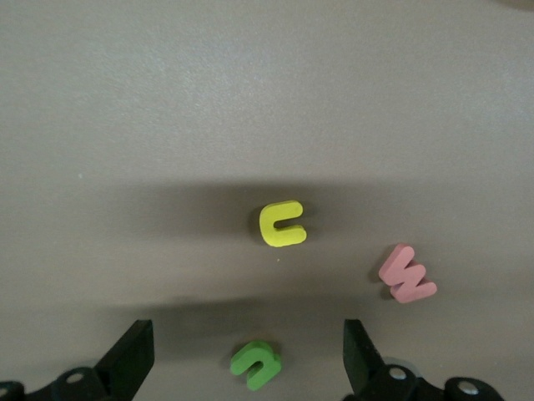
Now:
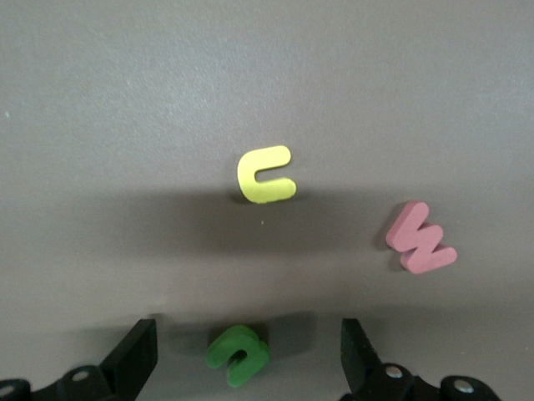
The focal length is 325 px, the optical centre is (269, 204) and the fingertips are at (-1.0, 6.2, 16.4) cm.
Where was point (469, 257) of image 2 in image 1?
[447, 290]
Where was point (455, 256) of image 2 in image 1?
[436, 289]
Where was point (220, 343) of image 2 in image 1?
[242, 355]
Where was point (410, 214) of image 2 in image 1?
[398, 255]
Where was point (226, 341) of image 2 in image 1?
[246, 353]
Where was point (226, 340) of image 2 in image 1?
[247, 352]
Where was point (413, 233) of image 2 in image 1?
[401, 271]
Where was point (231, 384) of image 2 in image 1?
[250, 388]
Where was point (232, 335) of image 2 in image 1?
[251, 349]
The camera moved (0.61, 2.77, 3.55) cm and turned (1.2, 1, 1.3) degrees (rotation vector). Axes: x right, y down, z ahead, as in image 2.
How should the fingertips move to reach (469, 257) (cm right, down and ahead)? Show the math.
In image 1: (447, 290)
Lens distortion: small
Corrected for the turn = (447, 290) rotated by (-1.2, -1, -1.3) degrees = (443, 292)
Shift in y = 292 - 257 = 35 px
Pixels from centre = 292 - 204 = 88 px
Depth = (focal length * move down - pixels from centre * move ahead) / shift = (325 * 2.77 - 88 * 3.55) / 35 = (900.25 - 312.4) / 35 = 587.85 / 35 = 16.8 cm
Right of the camera ~ 10.5 cm
Down from the camera ~ 2.8 cm
Offset = (right, down, depth) - fingertips = (10.5, 2.8, 16.8) - (-1.0, 6.2, 16.4) = (11.5, -3.4, 0.4) cm
Between the fingers? no
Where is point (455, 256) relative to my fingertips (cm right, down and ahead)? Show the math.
In image 1: (436, 289)
Lens distortion: small
Corrected for the turn = (436, 289) rotated by (-1.2, -1, -1.3) degrees = (432, 292)
Shift in y = 292 - 256 = 36 px
Pixels from centre = 292 - 204 = 88 px
Depth = (focal length * move down - pixels from centre * move ahead) / shift = (325 * 2.77 - 88 * 3.55) / 36 = (900.25 - 312.4) / 36 = 587.85 / 36 = 16.3 cm
Right of the camera ~ 9.5 cm
Down from the camera ~ 2.6 cm
Offset = (right, down, depth) - fingertips = (9.5, 2.6, 16.3) - (-1.0, 6.2, 16.4) = (10.5, -3.6, -0.1) cm
Between the fingers? no
